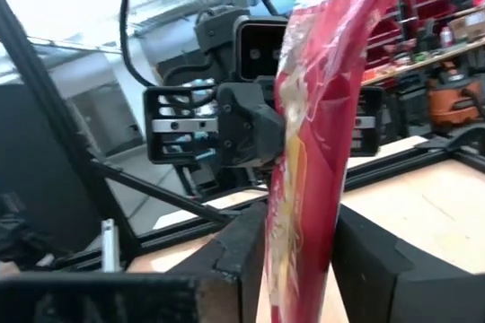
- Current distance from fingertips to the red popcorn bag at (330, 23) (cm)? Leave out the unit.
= 6.5
